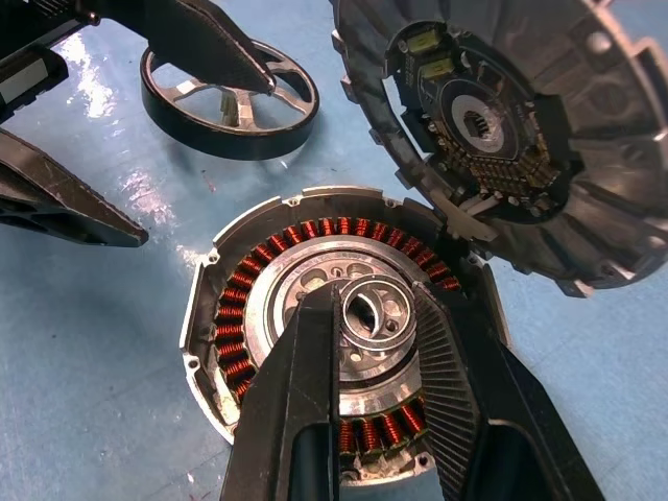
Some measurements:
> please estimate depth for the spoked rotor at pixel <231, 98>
8.3 in.
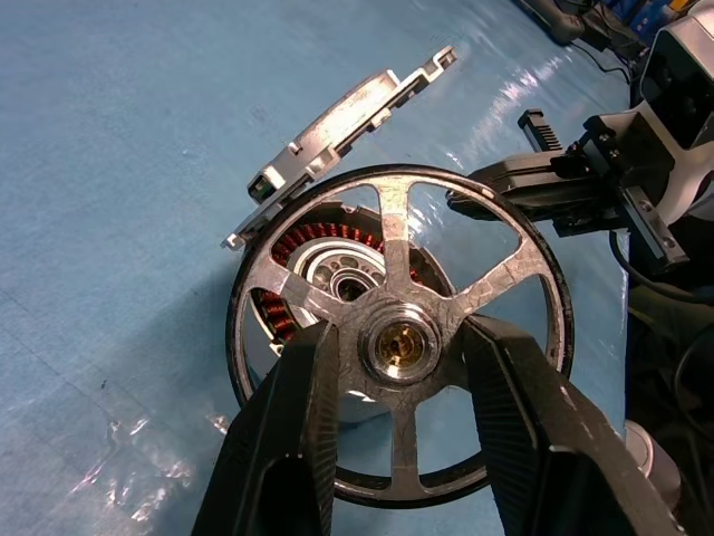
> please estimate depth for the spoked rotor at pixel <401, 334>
3.8 in.
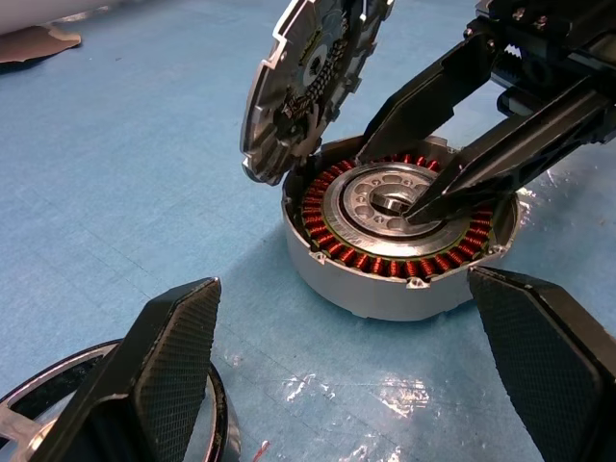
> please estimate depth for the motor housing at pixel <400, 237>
5.6 in.
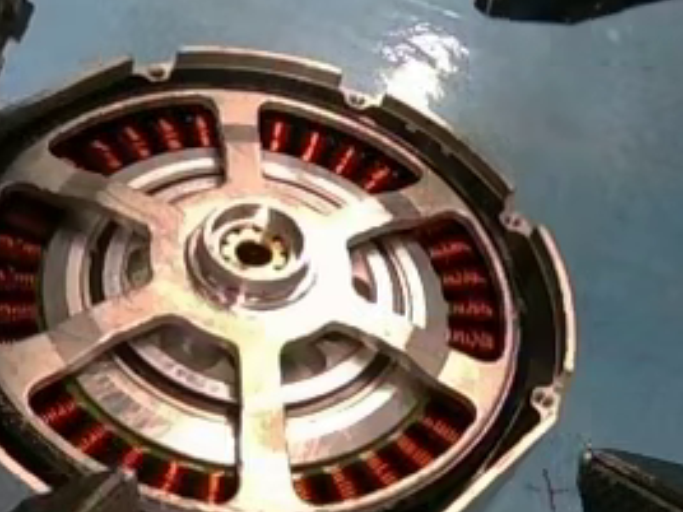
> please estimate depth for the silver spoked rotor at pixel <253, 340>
5.2 in.
